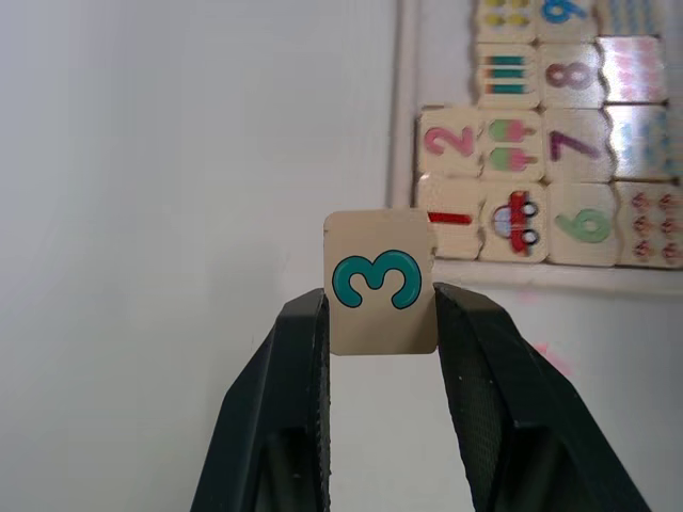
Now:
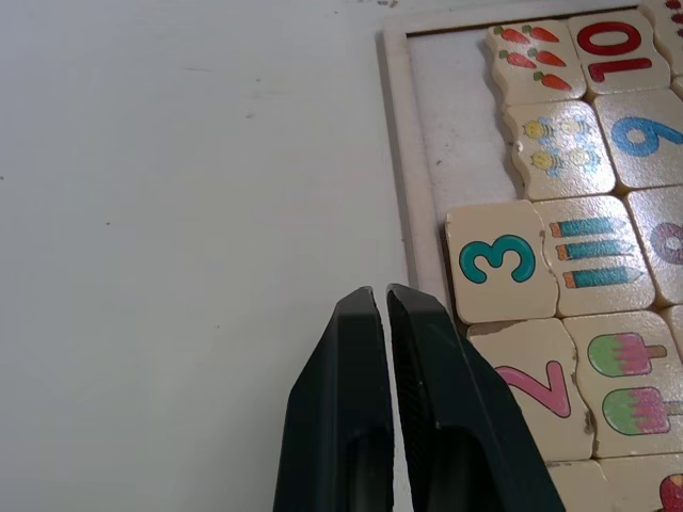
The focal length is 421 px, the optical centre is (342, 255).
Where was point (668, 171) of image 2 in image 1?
[570, 35]
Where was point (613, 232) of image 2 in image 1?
[523, 65]
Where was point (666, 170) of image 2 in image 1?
[569, 34]
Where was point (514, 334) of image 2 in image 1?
[449, 113]
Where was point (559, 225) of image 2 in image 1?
[491, 58]
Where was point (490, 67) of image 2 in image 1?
out of view
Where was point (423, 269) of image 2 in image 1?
[402, 73]
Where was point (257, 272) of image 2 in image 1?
[301, 66]
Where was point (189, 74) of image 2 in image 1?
out of view
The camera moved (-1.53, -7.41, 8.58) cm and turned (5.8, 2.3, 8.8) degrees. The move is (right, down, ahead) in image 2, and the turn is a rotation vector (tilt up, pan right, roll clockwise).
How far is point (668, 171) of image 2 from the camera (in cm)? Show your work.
Match in image 1: (570, 35)
Lens distortion: small
Corrected for the turn = (570, 35) rotated by (-5.8, -2.3, -8.8) degrees = (508, 62)
Parallax in x = 508 - 668 = -160 px
Pixels from centre = 508 - 342 = 166 px
Depth = (focal length * move right - pixels from centre * move ahead) / parallax = (421 * (-1.53) - 166 * 8.58) / (-160) = (-644.13 - 1424.28) / (-160) = -2068.41 / (-160) = 12.9 cm
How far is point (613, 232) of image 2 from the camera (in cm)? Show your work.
Match in image 1: (523, 65)
Lens distortion: small
Corrected for the turn = (523, 65) rotated by (-5.8, -2.3, -8.8) degrees = (470, 94)
Parallax in x = 470 - 613 = -143 px
Pixels from centre = 470 - 342 = 128 px
Depth = (focal length * move right - pixels from centre * move ahead) / parallax = (421 * (-1.53) - 128 * 8.58) / (-143) = (-644.13 - 1098.24) / (-143) = -1742.37 / (-143) = 12.2 cm
